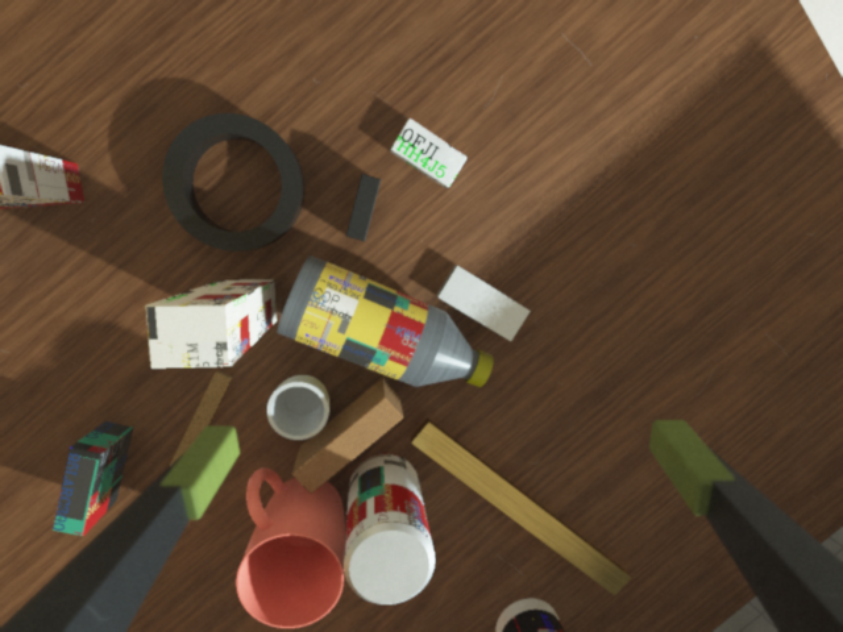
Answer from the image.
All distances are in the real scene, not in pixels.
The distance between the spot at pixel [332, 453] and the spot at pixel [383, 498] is 0.056 m.
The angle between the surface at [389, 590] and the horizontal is 0°.
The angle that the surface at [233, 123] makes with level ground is 0°.
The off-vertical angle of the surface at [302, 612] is 0°.
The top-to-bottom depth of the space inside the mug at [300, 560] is 0.093 m.
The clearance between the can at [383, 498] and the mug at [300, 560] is 0.005 m.
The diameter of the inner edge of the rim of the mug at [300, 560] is 0.076 m.
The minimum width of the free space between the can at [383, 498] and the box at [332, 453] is 0.025 m.
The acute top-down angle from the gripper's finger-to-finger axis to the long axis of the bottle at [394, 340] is 25°.
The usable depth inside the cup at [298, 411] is 0.038 m.
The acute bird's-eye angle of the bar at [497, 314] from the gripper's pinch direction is 33°.
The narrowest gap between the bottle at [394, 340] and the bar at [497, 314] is 0.011 m.
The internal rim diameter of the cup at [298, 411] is 0.043 m.
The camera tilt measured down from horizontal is 79°.
